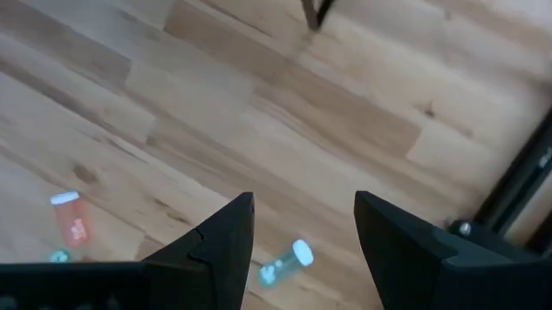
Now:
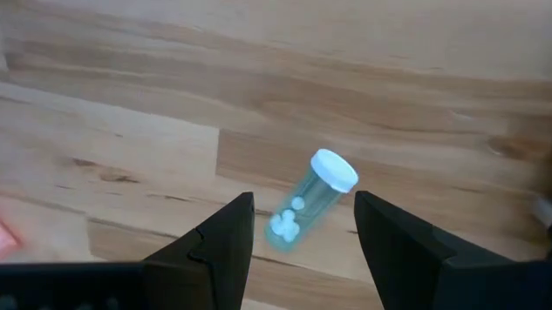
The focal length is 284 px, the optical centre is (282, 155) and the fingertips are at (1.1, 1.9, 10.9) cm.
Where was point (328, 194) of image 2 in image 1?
[296, 264]
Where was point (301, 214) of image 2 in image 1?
[278, 271]
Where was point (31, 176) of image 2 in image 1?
[123, 200]
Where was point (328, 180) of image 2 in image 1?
[299, 256]
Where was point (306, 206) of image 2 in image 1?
[282, 266]
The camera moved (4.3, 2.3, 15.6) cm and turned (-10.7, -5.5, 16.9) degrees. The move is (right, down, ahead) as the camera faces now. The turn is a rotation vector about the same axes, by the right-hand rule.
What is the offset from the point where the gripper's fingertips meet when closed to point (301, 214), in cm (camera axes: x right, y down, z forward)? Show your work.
Match in image 1: (278, 271)
Lens distortion: small
Corrected for the turn = (278, 271) rotated by (10.7, 5.5, -16.9) degrees = (329, 207)
Disparity in x = 329 - 301 = 28 px
Pixels from centre = 329 - 282 = 47 px
Depth = (focal length * move right - pixels from centre * move ahead) / disparity = (284 * 4.3 - 47 * 15.6) / 28 = (1221.2 - 733.2) / 28 = 488 / 28 = 17.4 cm
Right of the camera = (x - centre x) * depth / focal length = (301 - 282) * 17.4 / 284 = 1.2 cm
Down from the camera = (y - centre y) * depth / focal length = (214 - 155) * 17.4 / 284 = 3.6 cm
From the fingertips = (right, down, depth) - fingertips = (1.2, 3.6, 17.4) - (1.1, 1.9, 10.9) = (0.1, 1.7, 6.5) cm
If I closed now, would that point be between the fingertips? no
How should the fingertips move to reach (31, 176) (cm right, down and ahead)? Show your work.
Match in image 1: (123, 200)
Lens distortion: small
Corrected for the turn = (123, 200) rotated by (10.7, 5.5, -16.9) degrees = (171, 184)
Disparity in x = 171 - 31 = 140 px
Pixels from centre = 171 - 282 = -111 px
Depth = (focal length * move right - pixels from centre * move ahead) / disparity = (284 * 4.3 - (-111) * 15.6) / 140 = (1221.2 - (-1731.6)) / 140 = 2952.8 / 140 = 21.1 cm
Right of the camera: about -18.9 cm
Down from the camera: about 1.6 cm
From the fingertips = (right, down, depth) - fingertips = (-18.9, 1.6, 21.1) - (1.1, 1.9, 10.9) = (-20.0, -0.3, 10.2) cm
If I closed now, would that point be between the fingertips? no
